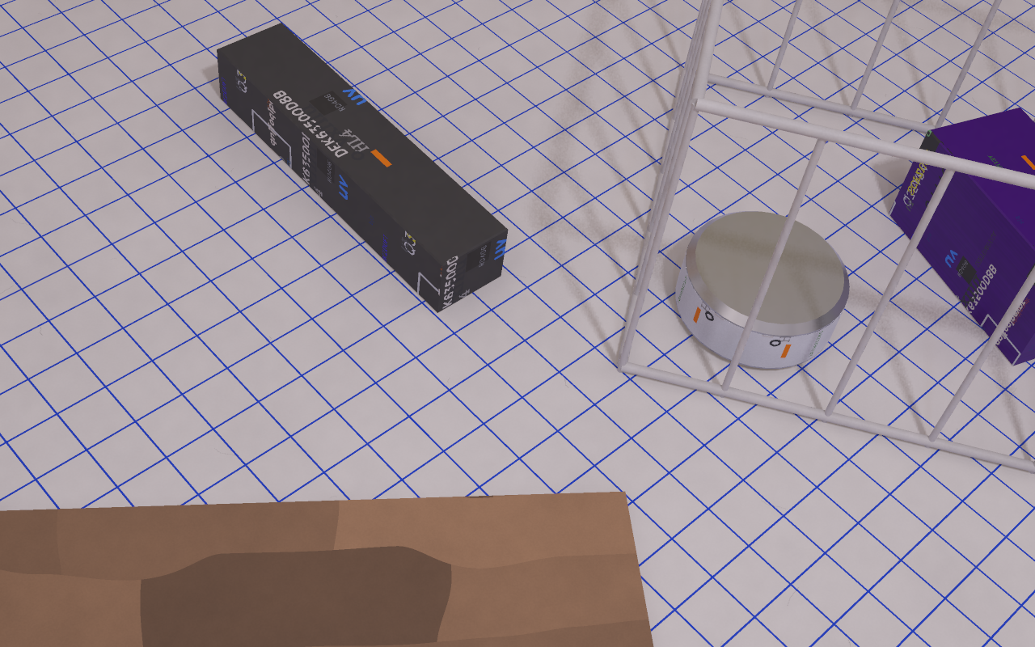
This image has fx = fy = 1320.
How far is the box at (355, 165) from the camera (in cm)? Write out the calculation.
Real size ~ 5.4 cm
Opposite edges: (323, 198), (394, 126)
Apparent size = sqrt((394 - 323)**2 + (198 - 126)**2) = 101 px
Depth = focal length * real size / apparent size = 1320 * 5.4 / 101 = 70.6 cm
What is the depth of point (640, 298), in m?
0.616
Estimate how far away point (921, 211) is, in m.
0.727
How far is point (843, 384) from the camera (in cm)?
62.9
